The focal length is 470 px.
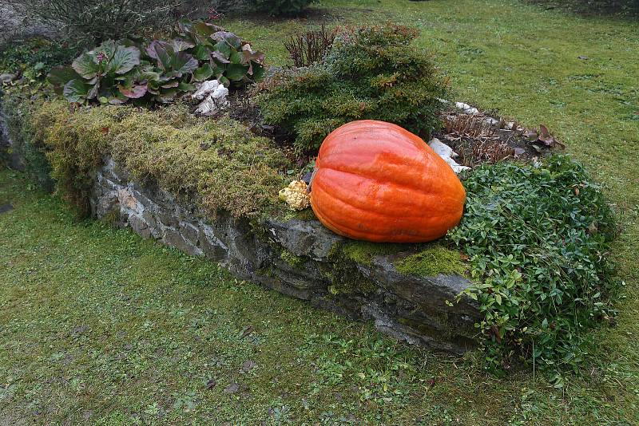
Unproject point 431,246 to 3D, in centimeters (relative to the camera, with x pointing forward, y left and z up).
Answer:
(291, -70, -21)

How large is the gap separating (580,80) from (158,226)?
21.2 ft

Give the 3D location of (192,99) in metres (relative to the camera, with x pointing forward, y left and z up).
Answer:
(5.09, 1.39, 1.25)

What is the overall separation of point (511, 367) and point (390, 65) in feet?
8.06

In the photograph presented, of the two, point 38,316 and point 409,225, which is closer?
point 409,225

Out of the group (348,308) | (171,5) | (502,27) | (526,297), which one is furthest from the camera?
(502,27)

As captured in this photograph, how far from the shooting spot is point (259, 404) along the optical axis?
9.00ft

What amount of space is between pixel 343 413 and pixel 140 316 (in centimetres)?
177

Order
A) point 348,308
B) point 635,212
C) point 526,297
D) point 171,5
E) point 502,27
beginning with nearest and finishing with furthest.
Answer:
1. point 526,297
2. point 348,308
3. point 635,212
4. point 171,5
5. point 502,27

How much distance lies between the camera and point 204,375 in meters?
2.96

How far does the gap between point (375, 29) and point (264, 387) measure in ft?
9.81

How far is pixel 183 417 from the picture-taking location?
8.89ft

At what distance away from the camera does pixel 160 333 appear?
3338 mm

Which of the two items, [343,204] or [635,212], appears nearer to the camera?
[343,204]

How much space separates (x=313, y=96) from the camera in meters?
3.88

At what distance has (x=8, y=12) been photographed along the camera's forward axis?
6336mm

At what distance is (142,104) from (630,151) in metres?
5.24

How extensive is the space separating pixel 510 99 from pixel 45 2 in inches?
239

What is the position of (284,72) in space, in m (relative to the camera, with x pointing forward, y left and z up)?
(4.27, 0.32, 1.29)

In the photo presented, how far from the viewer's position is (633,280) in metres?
3.30

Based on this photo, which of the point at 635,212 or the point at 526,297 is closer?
the point at 526,297

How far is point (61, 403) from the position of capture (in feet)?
9.47

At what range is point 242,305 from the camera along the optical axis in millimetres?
3510
